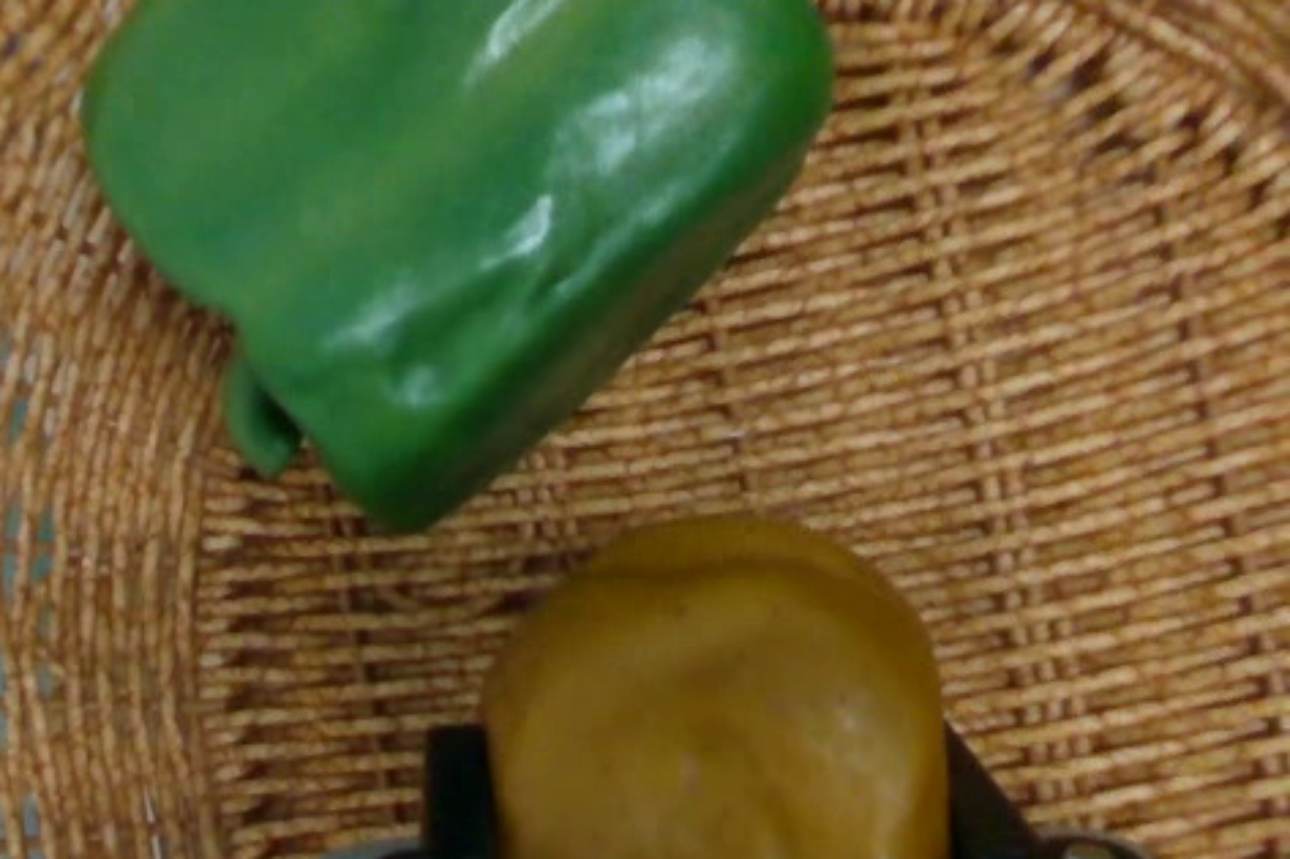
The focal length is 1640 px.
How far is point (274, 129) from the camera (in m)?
0.182
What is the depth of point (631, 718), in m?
0.166
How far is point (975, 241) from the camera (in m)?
0.219
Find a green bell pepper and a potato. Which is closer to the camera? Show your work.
Green bell pepper: pixel (445, 189), depth ≈ 18.0 cm
Potato: pixel (732, 789), depth ≈ 16.0 cm
Comparison: 16.0 < 18.0
Closer to the camera: potato
